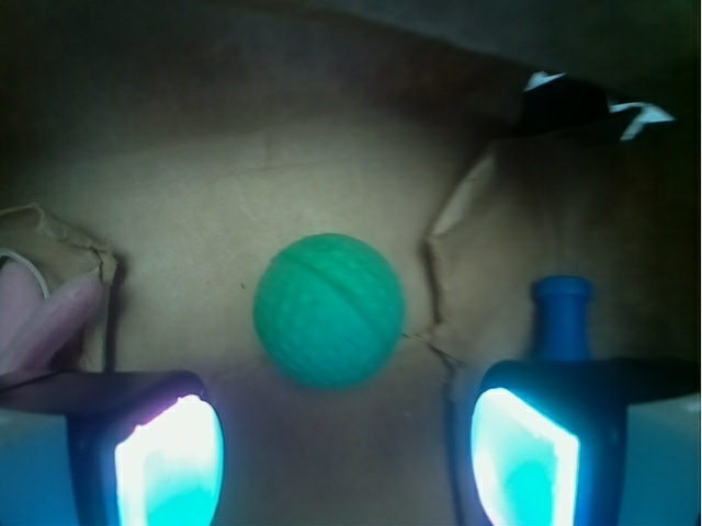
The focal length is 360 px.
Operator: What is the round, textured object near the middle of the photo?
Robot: It is a green ball.
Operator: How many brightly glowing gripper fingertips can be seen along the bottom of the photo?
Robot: Two glowing fingertips can be seen.
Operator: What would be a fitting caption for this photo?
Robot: A robot gripper with glowing fingertips closes in on a green ball lying on brown paper.
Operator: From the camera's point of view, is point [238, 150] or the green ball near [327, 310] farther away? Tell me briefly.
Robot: Point [238, 150] is the farther one.
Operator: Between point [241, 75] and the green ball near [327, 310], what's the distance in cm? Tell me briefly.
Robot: Roughly 7.9 cm in a straight line.
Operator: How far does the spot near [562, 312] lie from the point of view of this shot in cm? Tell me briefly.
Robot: 12.3 cm.
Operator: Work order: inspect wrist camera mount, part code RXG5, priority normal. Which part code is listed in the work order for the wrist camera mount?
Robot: RXG5
